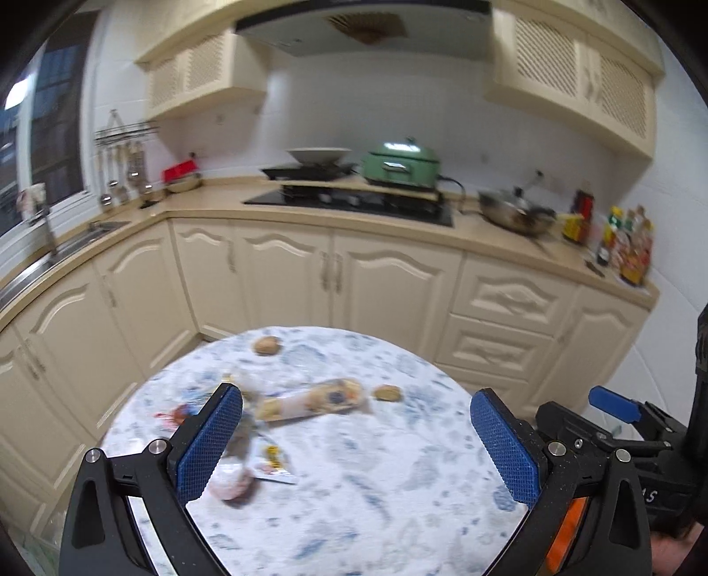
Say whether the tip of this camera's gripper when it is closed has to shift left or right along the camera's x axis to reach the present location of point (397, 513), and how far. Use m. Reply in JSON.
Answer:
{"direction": "right", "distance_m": 0.044}

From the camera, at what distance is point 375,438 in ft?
1.09

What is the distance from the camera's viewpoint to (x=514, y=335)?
931mm

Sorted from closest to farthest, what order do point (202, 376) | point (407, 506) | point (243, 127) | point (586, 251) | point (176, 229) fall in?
1. point (407, 506)
2. point (202, 376)
3. point (586, 251)
4. point (176, 229)
5. point (243, 127)

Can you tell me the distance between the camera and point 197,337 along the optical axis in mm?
1409

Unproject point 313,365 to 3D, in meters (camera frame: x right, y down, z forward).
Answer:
(-0.070, 0.085, 0.433)

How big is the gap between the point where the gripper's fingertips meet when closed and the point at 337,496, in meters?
0.22

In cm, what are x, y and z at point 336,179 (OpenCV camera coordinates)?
(-7.7, -49.8, 96.3)

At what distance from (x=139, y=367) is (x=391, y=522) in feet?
4.41

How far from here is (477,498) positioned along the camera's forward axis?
25.6 centimetres

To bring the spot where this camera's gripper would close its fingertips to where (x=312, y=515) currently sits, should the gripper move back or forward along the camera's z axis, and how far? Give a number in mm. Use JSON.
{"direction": "forward", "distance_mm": 112}

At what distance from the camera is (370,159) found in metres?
0.84

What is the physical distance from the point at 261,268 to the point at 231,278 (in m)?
0.19

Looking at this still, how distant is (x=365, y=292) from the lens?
1.01 m

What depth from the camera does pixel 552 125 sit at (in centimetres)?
85.7

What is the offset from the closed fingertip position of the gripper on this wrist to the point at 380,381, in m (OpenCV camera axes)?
(0.036, 0.070, 0.283)

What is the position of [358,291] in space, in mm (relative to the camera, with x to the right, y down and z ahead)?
(3, -75, 1015)

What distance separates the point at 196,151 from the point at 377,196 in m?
1.35

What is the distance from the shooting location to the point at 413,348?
43.16 inches

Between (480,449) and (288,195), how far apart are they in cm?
109.3

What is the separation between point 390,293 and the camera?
3.227 feet

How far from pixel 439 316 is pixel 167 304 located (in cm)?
125.6

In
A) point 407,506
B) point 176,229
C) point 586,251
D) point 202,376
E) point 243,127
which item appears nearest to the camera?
point 407,506

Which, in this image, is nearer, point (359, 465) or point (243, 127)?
point (359, 465)

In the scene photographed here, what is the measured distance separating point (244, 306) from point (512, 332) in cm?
114.6

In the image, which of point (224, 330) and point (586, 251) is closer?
point (586, 251)
